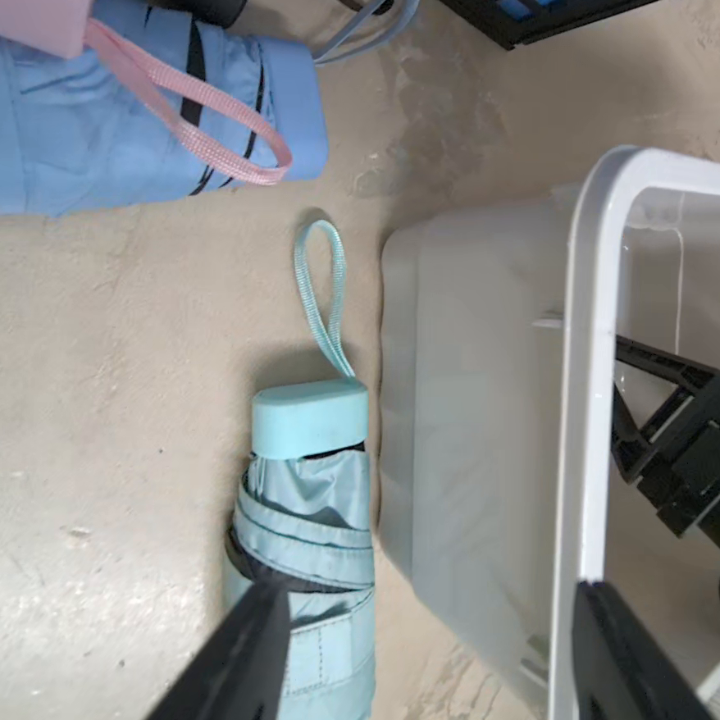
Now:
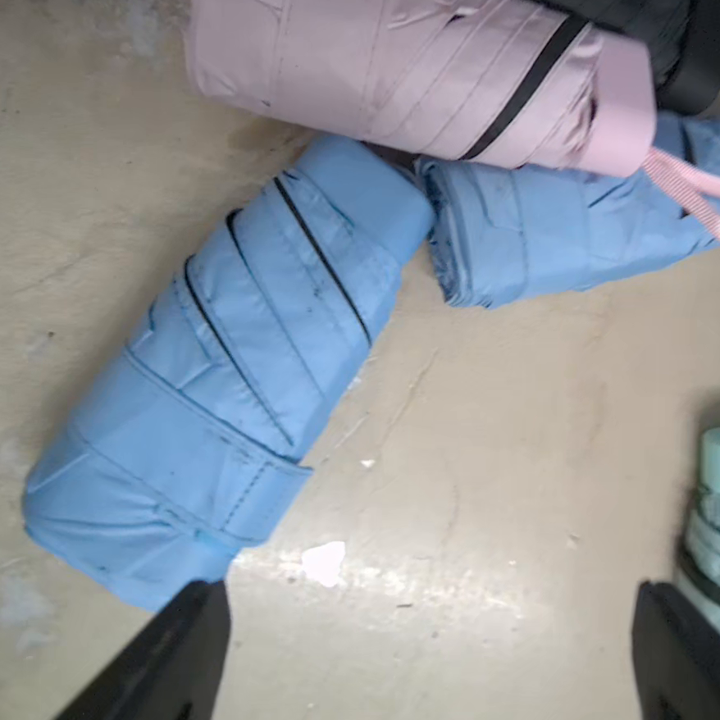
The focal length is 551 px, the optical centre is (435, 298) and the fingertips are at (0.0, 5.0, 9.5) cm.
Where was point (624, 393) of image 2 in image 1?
[153, 351]
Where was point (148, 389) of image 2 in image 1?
out of view
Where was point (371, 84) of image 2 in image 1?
out of view
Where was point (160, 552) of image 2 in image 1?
out of view
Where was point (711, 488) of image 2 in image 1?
[256, 454]
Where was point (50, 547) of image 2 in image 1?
out of view
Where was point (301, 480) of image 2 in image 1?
out of view
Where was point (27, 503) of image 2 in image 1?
out of view
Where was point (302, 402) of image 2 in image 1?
out of view
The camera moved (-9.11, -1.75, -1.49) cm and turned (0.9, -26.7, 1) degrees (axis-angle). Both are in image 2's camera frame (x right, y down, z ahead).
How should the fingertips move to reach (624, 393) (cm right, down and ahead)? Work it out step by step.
Match in image 1: (153, 351)
Lens distortion: small
With the camera's turn undone = (153, 351) rotated by (-0.9, 26.7, -1) degrees = (432, 356)
Shift in x = 432 - 624 = -192 px
Pixels from centre = 432 - 435 = -3 px
Depth = (focal length · move right - pixels from centre · move ahead) / shift = (551 · (-9.11) - (-3) · (-1.49)) / (-192) = (-5019.61 - 4.47) / (-192) = -5024.08 / (-192) = 26.2 cm
Right of the camera ≈ 9.0 cm
Down from the camera ≈ 4.2 cm
From the fingertips = (right, down, depth) - fingertips = (9.0, 4.2, 26.2) - (0.0, 5.0, 9.5) = (9.0, -0.8, 16.7) cm
Would closing now pinch that exact spot? no
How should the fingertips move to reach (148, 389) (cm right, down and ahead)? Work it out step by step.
Match in image 1: out of view, so can't triangulate
Estimated depth ≈ 17.0 cm
Right of the camera ≈ -8.8 cm
Down from the camera ≈ 2.6 cm
From the fingertips = (right, down, depth) - fingertips = (-8.8, 2.6, 17.0) - (0.0, 5.0, 9.5) = (-8.8, -2.4, 7.5) cm
Would closing now pinch that exact spot? no
